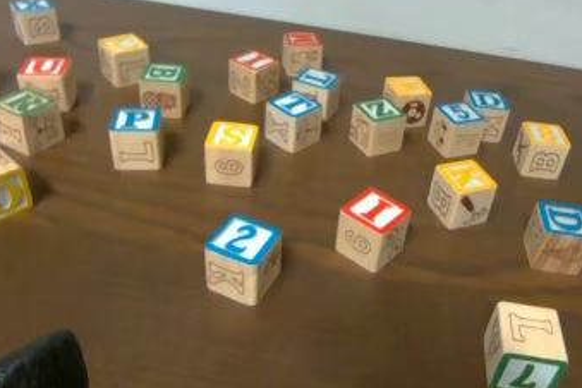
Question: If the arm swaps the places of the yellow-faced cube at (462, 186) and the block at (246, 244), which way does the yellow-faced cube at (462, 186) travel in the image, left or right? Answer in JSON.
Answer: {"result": "left"}

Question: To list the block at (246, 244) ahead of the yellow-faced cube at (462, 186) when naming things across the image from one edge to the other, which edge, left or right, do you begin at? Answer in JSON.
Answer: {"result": "left"}

